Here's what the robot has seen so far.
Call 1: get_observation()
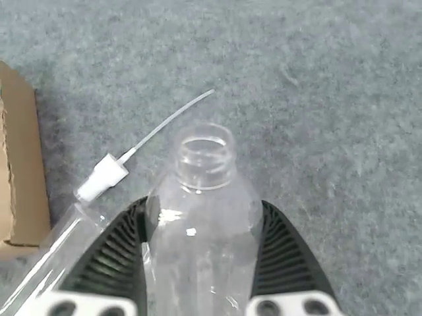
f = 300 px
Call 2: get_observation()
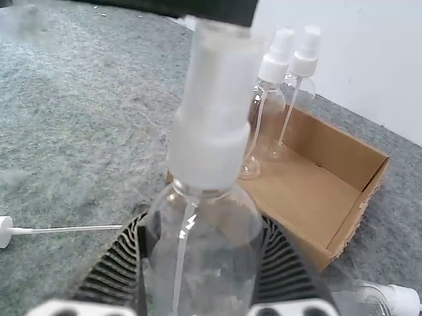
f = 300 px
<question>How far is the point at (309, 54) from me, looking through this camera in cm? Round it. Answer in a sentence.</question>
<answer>In this image, the depth of the point at (309, 54) is roughly 30 centimeters.</answer>
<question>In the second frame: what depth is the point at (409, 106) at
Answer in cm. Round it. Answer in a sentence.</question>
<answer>The point at (409, 106) lies at roughly 42 centimeters from the camera.</answer>
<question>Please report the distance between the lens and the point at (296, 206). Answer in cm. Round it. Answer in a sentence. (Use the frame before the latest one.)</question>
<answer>The camera sees the point at (296, 206) at a depth of 23 centimeters.</answer>
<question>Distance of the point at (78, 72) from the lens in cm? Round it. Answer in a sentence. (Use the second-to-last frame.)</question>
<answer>From where the picture was taken, the point at (78, 72) is about 28 centimeters away.</answer>
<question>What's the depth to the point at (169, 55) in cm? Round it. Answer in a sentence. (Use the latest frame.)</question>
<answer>From where the picture was taken, the point at (169, 55) is about 51 centimeters away.</answer>
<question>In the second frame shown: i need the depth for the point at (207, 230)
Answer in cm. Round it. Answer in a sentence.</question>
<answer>The distance between the lens and the point at (207, 230) is 10 centimeters.</answer>
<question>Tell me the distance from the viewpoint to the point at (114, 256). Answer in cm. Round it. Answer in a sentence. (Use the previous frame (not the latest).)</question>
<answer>From the lens, the point at (114, 256) is about 10 centimeters away.</answer>
